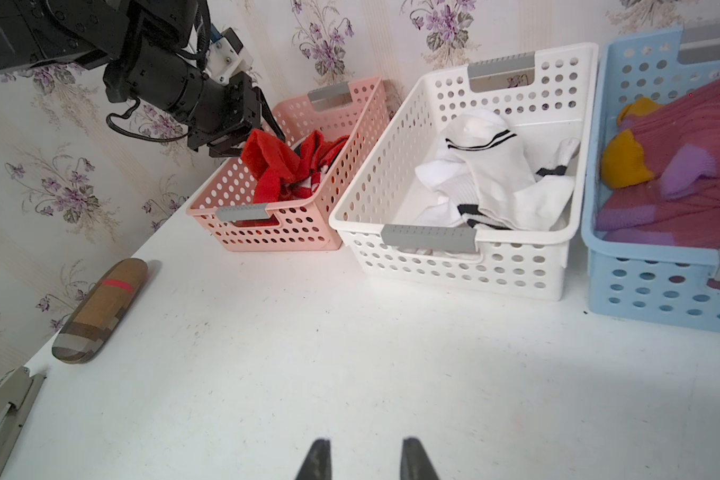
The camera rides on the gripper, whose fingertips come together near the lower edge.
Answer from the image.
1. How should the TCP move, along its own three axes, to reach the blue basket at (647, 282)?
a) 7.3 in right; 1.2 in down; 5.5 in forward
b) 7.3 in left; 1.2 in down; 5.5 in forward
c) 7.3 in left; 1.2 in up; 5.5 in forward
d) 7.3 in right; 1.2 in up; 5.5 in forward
a) 7.3 in right; 1.2 in down; 5.5 in forward
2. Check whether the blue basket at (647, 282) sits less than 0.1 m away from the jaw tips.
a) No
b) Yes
a) No
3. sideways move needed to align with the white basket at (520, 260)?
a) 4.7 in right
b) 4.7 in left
a) 4.7 in right
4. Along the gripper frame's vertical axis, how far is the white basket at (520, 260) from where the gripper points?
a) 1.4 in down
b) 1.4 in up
a) 1.4 in down
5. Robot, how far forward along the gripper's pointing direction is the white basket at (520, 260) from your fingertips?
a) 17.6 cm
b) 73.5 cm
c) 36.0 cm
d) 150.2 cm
a) 17.6 cm
